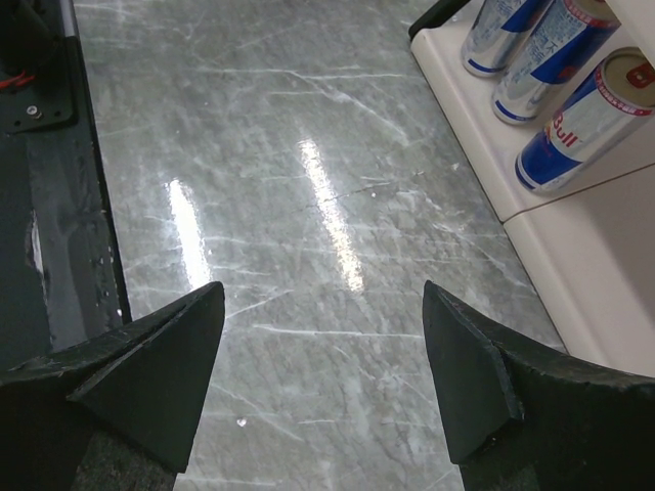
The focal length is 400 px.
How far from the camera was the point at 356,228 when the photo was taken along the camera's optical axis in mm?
400

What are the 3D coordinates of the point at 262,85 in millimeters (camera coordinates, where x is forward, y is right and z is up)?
(446, -81, 176)

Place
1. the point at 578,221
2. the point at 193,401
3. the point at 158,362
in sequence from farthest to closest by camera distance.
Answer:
the point at 578,221
the point at 193,401
the point at 158,362

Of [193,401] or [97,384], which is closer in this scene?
[97,384]

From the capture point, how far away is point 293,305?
0.376m

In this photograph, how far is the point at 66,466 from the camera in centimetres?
6.7

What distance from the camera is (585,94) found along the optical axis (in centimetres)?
28.8

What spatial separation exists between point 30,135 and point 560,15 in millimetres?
507

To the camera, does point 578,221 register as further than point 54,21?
No

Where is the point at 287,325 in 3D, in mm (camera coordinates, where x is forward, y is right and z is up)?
(370, -44, -76)

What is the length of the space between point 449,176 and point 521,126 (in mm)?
89

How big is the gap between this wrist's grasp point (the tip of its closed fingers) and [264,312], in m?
0.236

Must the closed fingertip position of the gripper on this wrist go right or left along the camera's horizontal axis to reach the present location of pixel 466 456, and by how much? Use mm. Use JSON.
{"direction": "right", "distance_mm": 37}

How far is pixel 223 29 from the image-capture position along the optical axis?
468 millimetres

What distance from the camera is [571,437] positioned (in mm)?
57

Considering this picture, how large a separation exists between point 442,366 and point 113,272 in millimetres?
354

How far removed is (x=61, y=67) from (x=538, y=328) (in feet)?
1.852

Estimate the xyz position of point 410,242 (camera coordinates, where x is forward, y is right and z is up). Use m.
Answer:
(0.398, 0.075, 0.000)

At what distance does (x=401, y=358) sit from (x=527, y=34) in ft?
1.056

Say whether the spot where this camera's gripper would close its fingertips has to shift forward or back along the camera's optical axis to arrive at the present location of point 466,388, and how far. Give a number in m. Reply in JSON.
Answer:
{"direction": "back", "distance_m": 0.052}

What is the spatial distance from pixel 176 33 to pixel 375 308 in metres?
0.388

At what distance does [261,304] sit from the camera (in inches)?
14.77

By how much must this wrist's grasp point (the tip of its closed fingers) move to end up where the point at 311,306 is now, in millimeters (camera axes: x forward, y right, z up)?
(227, -17, -40)

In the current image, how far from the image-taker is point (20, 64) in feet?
1.360

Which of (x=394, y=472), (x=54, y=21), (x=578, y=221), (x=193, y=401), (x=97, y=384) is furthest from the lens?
(x=54, y=21)

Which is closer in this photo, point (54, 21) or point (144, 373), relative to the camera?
point (144, 373)

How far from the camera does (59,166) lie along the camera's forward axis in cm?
40.6
